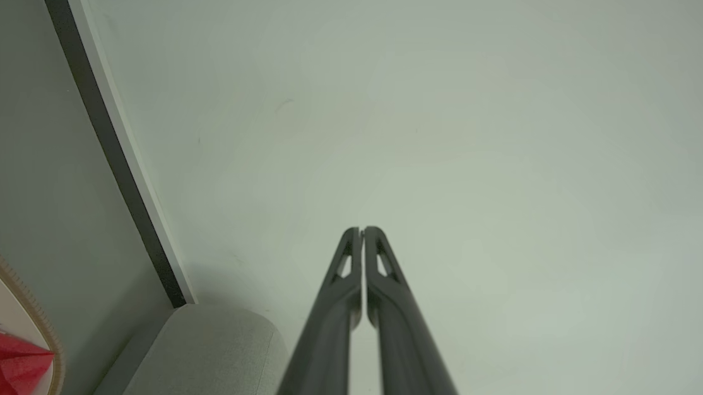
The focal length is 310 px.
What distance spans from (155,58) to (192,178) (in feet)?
0.746

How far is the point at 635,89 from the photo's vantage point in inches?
20.86

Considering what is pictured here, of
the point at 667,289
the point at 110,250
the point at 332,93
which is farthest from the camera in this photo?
the point at 667,289

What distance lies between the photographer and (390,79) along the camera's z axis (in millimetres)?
543

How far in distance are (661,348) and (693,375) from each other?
0.822ft

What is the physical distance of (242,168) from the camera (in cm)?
63.2

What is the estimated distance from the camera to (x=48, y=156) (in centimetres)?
49.4

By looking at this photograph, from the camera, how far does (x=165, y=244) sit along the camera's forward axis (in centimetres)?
71.5

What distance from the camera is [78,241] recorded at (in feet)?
1.801

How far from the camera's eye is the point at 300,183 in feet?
2.118

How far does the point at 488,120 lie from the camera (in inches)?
22.53

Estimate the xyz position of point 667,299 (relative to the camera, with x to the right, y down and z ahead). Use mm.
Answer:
(840, 270, 761)

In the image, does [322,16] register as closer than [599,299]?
Yes

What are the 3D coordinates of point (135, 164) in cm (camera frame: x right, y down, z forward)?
(-43.4, -6.7, 61.8)

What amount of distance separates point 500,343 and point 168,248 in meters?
0.945

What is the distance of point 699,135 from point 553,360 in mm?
726

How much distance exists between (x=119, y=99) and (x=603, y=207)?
3.257 ft

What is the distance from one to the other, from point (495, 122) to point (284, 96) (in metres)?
0.391

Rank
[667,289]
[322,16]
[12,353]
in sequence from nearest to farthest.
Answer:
[12,353], [322,16], [667,289]

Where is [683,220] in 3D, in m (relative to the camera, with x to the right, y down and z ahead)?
(0.743, 0.050, 0.648)

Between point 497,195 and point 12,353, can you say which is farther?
point 497,195

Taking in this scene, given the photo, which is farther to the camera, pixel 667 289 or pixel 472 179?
pixel 667 289

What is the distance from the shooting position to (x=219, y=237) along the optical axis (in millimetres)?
718
